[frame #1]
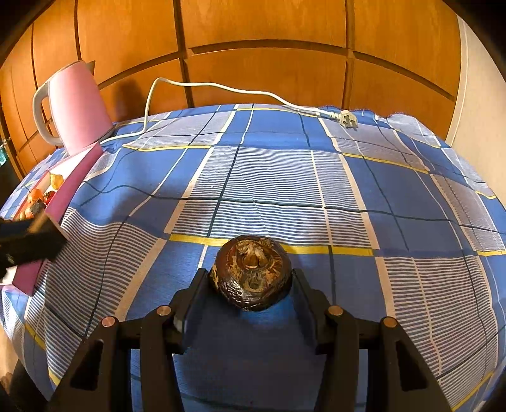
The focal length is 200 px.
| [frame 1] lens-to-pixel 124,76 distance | 34.2 cm |
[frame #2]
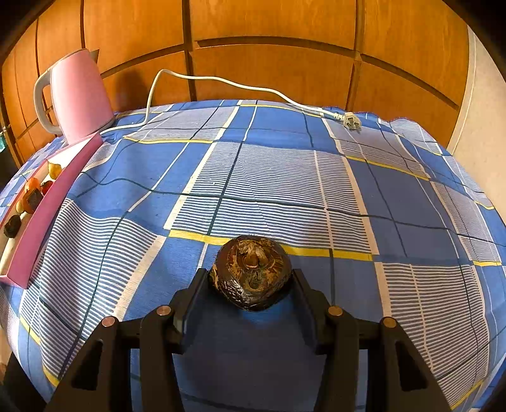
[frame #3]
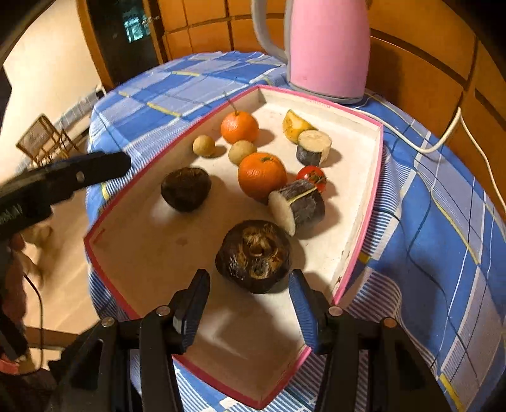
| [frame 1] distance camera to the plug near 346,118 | 28.9 cm |
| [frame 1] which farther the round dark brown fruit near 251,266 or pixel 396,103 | pixel 396,103 |
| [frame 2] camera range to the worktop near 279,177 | 19.4 cm |
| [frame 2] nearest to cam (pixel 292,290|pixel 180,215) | pixel 292,290 |
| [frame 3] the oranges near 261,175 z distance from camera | 13.9 cm |
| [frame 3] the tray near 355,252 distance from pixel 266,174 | 8.2 cm |
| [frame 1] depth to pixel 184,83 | 37.4 cm |
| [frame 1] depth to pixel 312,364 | 8.1 cm |
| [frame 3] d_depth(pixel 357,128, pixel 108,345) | 15.3 cm |
